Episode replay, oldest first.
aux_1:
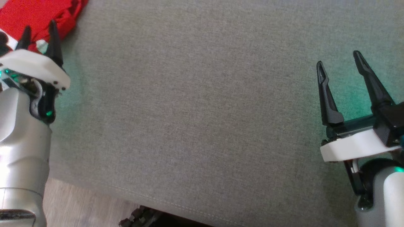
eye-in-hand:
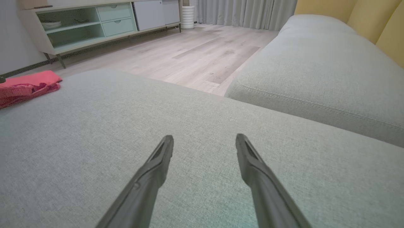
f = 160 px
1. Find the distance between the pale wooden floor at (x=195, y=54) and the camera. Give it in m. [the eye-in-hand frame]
1.742 m
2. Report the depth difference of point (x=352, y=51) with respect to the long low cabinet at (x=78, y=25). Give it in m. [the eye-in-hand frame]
-0.910 m
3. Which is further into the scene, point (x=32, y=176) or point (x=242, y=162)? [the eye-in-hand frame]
point (x=32, y=176)
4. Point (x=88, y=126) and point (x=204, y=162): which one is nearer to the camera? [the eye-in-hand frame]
point (x=204, y=162)
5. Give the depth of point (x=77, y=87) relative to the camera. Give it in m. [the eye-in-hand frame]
0.356 m
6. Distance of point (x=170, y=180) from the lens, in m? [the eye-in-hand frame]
0.161 m
